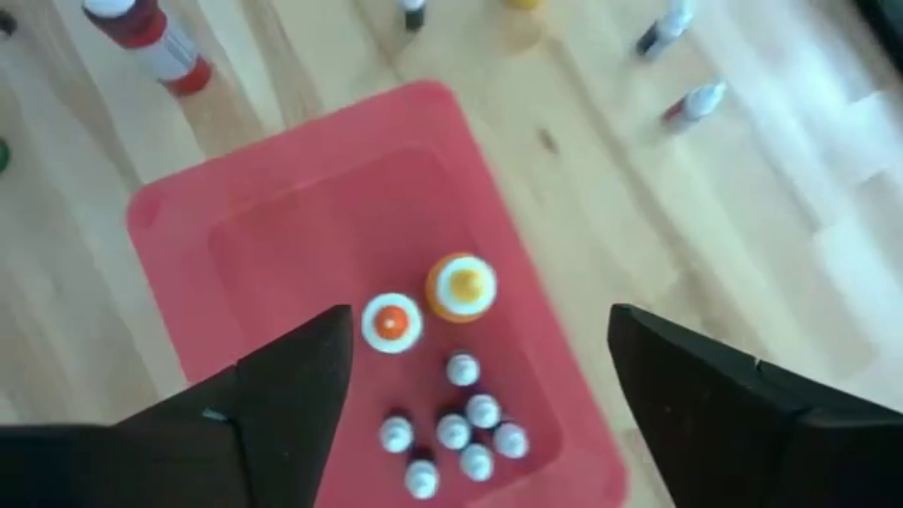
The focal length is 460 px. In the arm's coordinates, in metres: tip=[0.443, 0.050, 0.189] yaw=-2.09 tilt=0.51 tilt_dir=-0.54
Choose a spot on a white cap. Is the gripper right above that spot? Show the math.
White cap: pixel (477, 464)
Going straight down, the gripper lands at: (461, 329)
Offset right in the image ≈ 0.008 m
Offset up in the image ≈ -0.077 m
Image right, in the arm's axes = (cos(yaw), sin(yaw)) = (cos(-2.09), sin(-2.09)) = (-0.496, -0.868)
Image up, in the arm's axes = (-sin(yaw), cos(yaw)) = (0.868, -0.496)
Move = offset right × image right + offset up × image up = 0.008 × (-0.496, -0.868) + (-0.077) × (0.868, -0.496) = (-0.071, 0.031) m
New position = tip + move = (0.443, 0.050) + (-0.071, 0.031) = (0.372, 0.081) m
Length of the move = √((-0.071)² + 0.031²) = 0.077 m
Lined up (within 0.02 m)? 0.077 ≥ 0.02, so no
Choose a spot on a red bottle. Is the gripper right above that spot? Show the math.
Red bottle: pixel (133, 21)
Going straight down, the gripper lands at: (461, 329)
Offset right in the image ≈ -0.179 m
Offset up in the image ≈ 0.162 m
Image right, in the arm's axes = (cos(yaw), sin(yaw)) = (cos(-2.09), sin(-2.09)) = (-0.496, -0.868)
Image up, in the arm's axes = (-sin(yaw), cos(yaw)) = (0.868, -0.496)
Move = offset right × image right + offset up × image up = -0.179 × (-0.496, -0.868) + 0.162 × (0.868, -0.496) = (0.229, 0.075) m
New position = tip + move = (0.443, 0.050) + (0.229, 0.075) = (0.672, 0.125) m
Length of the move = √(0.229² + 0.075²) = 0.241 m
Lined up (within 0.02 m)? 0.241 ≥ 0.02, so no
